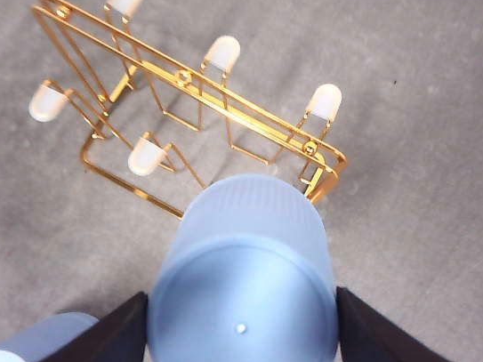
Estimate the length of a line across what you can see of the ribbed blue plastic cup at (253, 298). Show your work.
Actual size ≈ 5.3 cm
Edge pixels: (150, 298), (334, 298)
Apparent size = 334 − 150 = 184 px
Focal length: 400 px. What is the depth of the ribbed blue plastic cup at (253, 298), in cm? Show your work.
Distance from the camera = focal length × actual size ÷ apparent size = 400 × 5.3 ÷ 184 = 11.5 cm
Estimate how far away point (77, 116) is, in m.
0.42
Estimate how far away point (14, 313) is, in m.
0.39
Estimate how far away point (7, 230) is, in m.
0.41
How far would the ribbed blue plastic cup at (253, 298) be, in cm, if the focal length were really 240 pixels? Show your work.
Distance from the camera = focal length × actual size ÷ apparent size = 240 × 5.3 ÷ 184 = 6.9 cm
